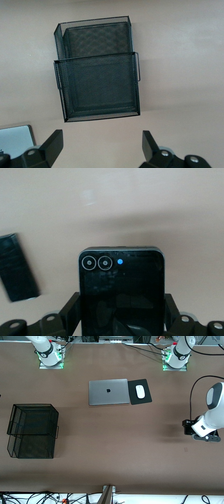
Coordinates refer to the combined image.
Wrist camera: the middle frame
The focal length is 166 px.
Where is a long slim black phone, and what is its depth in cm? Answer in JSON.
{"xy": [15, 267], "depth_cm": 37.1}
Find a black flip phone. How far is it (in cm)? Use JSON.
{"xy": [121, 278], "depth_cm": 14.0}
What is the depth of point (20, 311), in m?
0.410
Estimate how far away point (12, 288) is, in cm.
38.3
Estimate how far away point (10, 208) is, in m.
0.349
